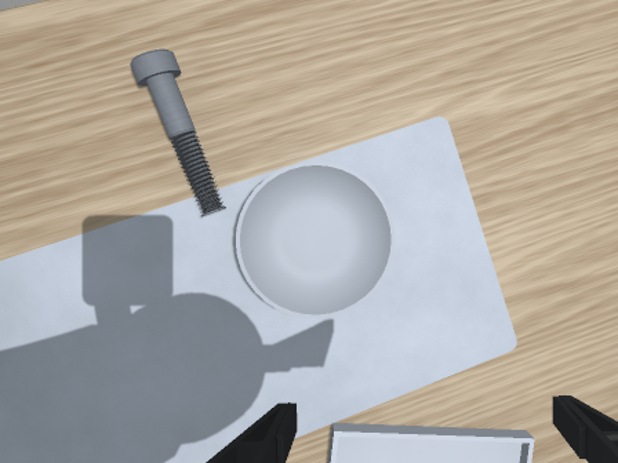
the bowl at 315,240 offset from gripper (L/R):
64 millimeters to the left
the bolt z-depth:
394 millimeters
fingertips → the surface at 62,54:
395 millimeters
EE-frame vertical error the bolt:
110 millimeters up
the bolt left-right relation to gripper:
left
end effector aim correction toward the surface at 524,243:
111 millimeters to the right and 18 millimeters up
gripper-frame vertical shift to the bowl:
23 millimeters up
